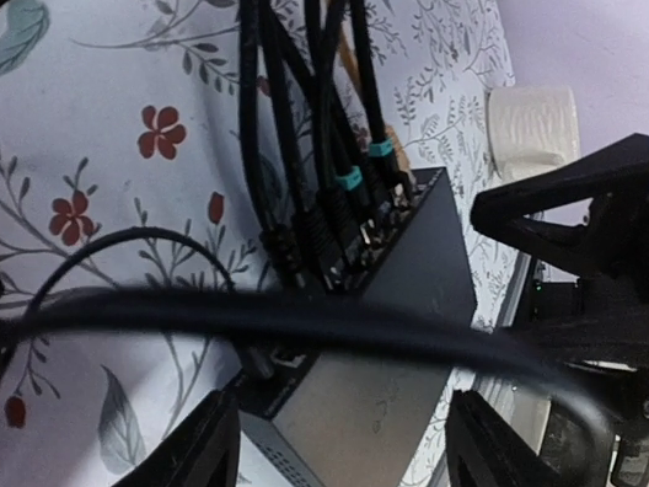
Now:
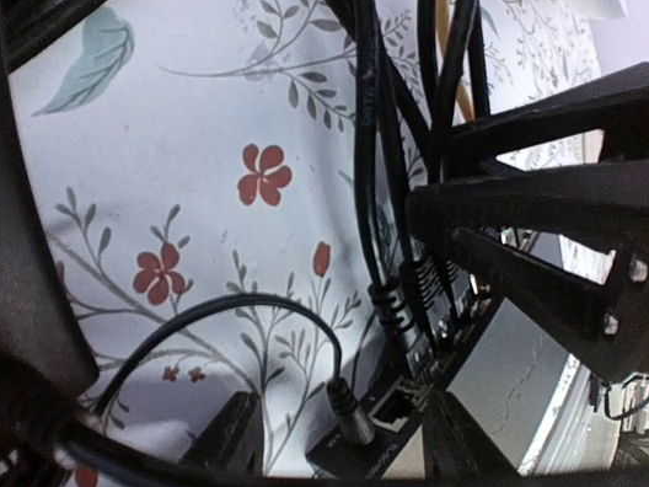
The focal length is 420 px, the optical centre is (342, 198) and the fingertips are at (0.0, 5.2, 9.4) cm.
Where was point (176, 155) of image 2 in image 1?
[84, 115]
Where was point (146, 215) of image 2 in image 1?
[60, 167]
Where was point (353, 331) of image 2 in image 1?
[250, 275]
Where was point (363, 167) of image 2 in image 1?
[245, 122]
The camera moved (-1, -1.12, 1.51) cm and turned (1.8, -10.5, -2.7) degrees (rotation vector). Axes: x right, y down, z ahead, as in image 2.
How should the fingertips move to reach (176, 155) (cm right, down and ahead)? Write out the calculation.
In image 1: (84, 115)
Lens distortion: too large to triangulate
Depth by eye: about 8.7 cm
Right of the camera: about -3.7 cm
Down from the camera: about -1.0 cm
From the fingertips = (right, down, depth) - fingertips = (-3.7, -1.0, 8.7) - (0.0, 5.2, 9.4) = (-3.7, -6.2, -0.7) cm
Is that point where the fingertips would close? no
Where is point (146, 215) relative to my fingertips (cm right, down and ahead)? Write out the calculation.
In image 1: (60, 167)
Lens distortion: too large to triangulate
Depth by eye: about 8.2 cm
Right of the camera: about -4.1 cm
Down from the camera: about 0.4 cm
From the fingertips = (right, down, depth) - fingertips = (-4.1, 0.4, 8.2) - (0.0, 5.2, 9.4) = (-4.1, -4.8, -1.2) cm
Is that point where the fingertips would close? no
